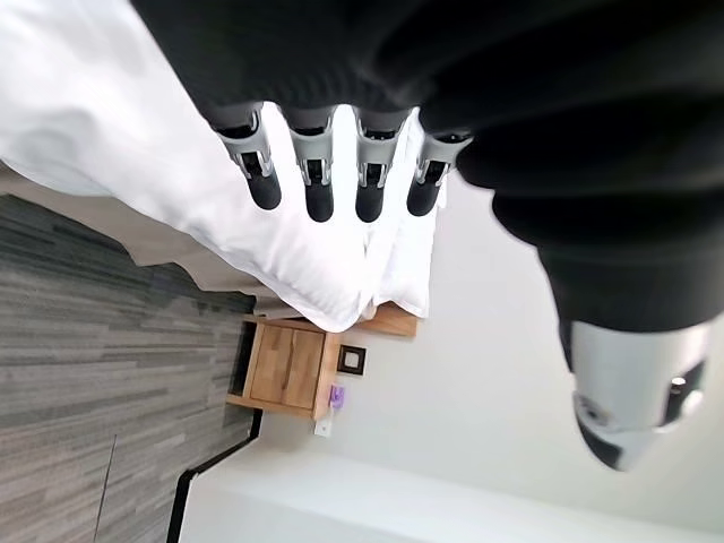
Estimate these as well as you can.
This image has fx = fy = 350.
The distance between the lens and point (x=578, y=268) is 62 millimetres.
As far as I can tell, point (x=559, y=326) is 83 millimetres from the camera.
Going straight from point (x=559, y=326) to point (x=275, y=367) covers 1219 millimetres.
As far as I can tell, point (x=678, y=506) is 1298 millimetres from the camera.
Measured from the camera, the closer of point (x=60, y=131) and point (x=251, y=68) is point (x=251, y=68).
